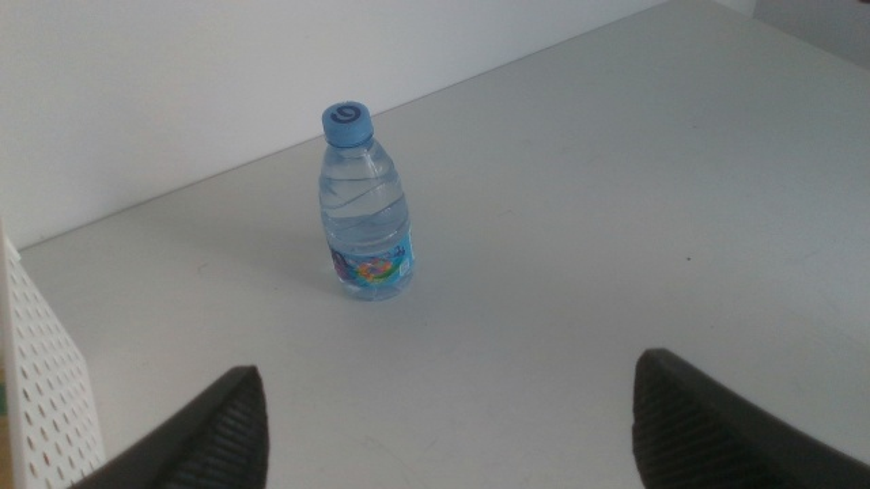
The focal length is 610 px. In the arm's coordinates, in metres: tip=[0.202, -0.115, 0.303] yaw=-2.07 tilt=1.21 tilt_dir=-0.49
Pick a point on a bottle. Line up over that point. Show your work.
Bottle: pixel (366, 204)
Going straight down, the gripper lands: below the picture
Gap right in the picture ≈ -0.054 m
Gap up in the picture ≈ 0.256 m
Picture right, in the arm's axes = (cos(yaw), sin(yaw)) = (cos(-2.07), sin(-2.07)) = (-0.479, -0.878)
Picture up, in the arm's axes = (-sin(yaw), cos(yaw)) = (0.878, -0.479)
Move = gap right × picture right + gap up × picture up = -0.054 × (-0.479, -0.878) + 0.256 × (0.878, -0.479) = (0.251, -0.075) m
Target = tip + move = (0.202, -0.115) + (0.251, -0.075) = (0.453, -0.190) m
Length of the move = √(0.251² + (-0.075)²) = 0.262 m
Already lined up (within 0.02 m)? 0.262 ≥ 0.02, so no
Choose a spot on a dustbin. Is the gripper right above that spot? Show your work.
Dustbin: pixel (48, 381)
Going straight down, the gripper lands: below the picture
Gap right in the picture ≈ -0.257 m
Gap up in the picture ≈ 0.169 m
Picture right, in the arm's axes = (cos(yaw), sin(yaw)) = (cos(-2.07), sin(-2.07)) = (-0.479, -0.878)
Picture up, in the arm's axes = (-sin(yaw), cos(yaw)) = (0.878, -0.479)
Move = gap right × picture right + gap up × picture up = -0.257 × (-0.479, -0.878) + 0.169 × (0.878, -0.479) = (0.271, 0.145) m
Target = tip + move = (0.202, -0.115) + (0.271, 0.145) = (0.473, 0.030) m
Length of the move = √(0.271² + 0.145²) = 0.307 m
Lined up (within 0.02 m)? 0.307 ≥ 0.02, so no
